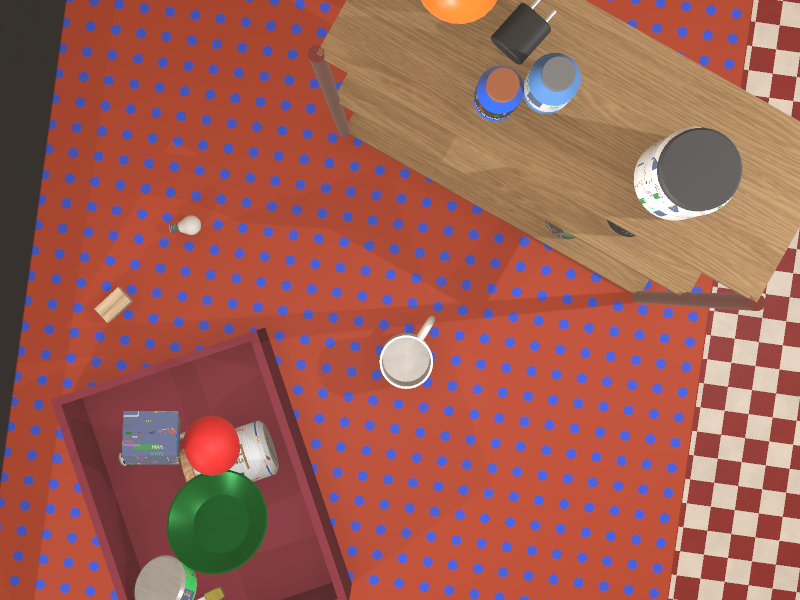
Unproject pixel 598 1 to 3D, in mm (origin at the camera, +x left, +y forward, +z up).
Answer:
(-292, 1880, 439)

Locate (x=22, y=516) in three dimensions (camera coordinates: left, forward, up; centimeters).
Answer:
(55.8, 188.8, -32.0)

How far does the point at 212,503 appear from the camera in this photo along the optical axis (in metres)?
1.806

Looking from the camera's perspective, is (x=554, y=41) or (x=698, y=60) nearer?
(x=554, y=41)

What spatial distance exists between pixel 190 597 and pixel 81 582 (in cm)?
23.1

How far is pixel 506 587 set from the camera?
1.890 meters

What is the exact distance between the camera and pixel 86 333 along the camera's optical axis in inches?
74.22

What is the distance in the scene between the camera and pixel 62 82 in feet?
6.171

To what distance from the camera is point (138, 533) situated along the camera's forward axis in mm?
1886

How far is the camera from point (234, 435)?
5.756ft

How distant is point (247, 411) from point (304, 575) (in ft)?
0.841

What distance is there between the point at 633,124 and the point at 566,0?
138mm

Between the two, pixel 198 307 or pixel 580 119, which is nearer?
pixel 580 119

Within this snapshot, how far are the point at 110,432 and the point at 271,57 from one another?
0.601 metres

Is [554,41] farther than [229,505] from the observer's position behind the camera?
No

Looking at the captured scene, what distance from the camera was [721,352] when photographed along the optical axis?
2545 millimetres

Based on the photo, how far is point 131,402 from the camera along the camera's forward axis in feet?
6.179
